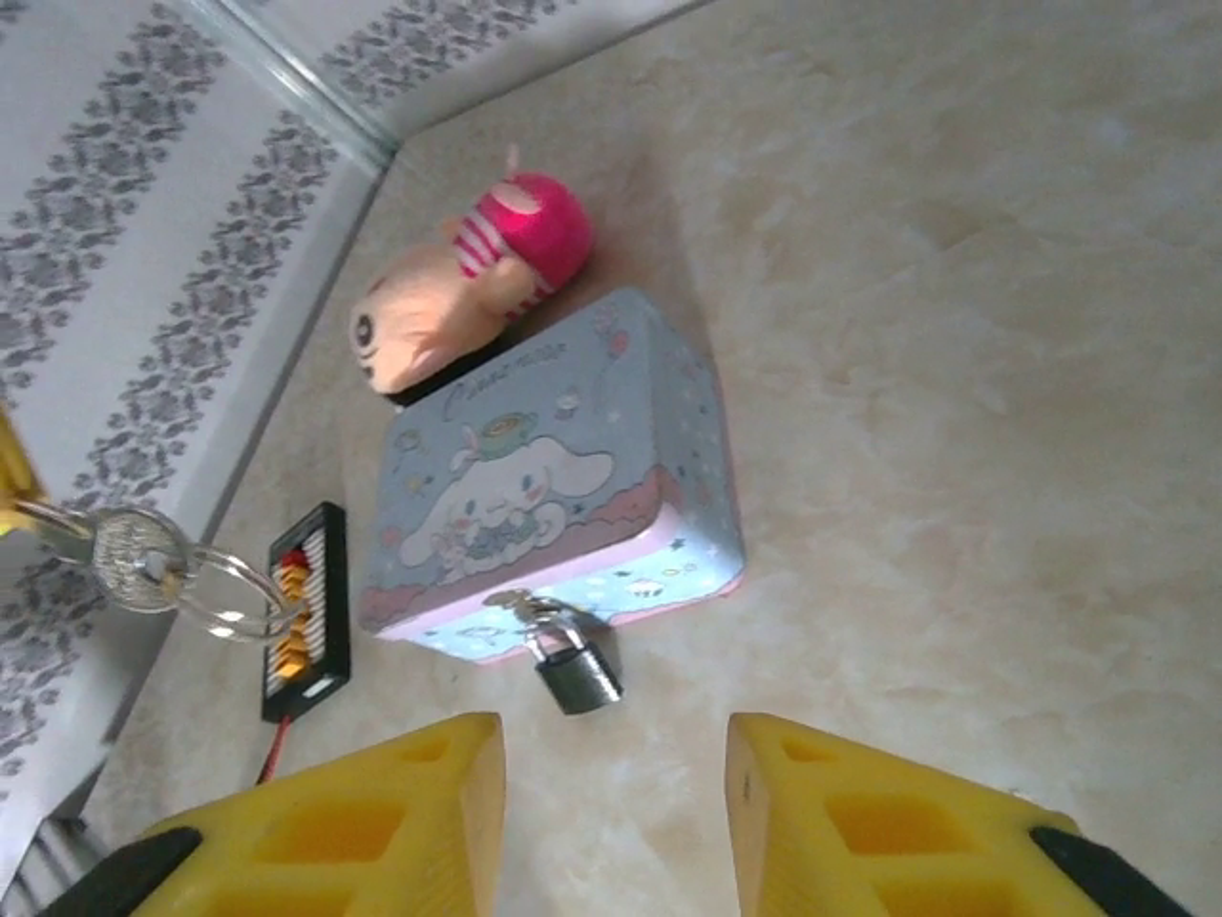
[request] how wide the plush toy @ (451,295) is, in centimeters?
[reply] Approx. 7.2 cm.
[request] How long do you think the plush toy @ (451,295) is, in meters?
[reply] Approx. 0.170 m.
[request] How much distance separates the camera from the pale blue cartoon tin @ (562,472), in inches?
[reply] Approx. 12.5 in.
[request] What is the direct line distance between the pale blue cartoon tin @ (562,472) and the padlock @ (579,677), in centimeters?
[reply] Approx. 9.2 cm.
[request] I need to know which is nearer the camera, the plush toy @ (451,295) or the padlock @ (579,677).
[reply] The padlock.
